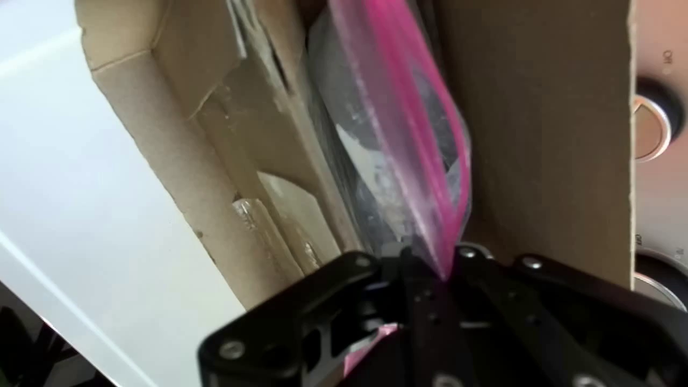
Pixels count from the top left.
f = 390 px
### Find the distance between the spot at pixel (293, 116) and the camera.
12.3 cm

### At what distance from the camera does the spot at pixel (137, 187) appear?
36.1 cm

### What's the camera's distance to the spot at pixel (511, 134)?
19.7 cm

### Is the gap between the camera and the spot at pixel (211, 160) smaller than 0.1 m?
no

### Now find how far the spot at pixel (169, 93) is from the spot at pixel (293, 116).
9.4 cm

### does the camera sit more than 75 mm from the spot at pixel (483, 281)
yes

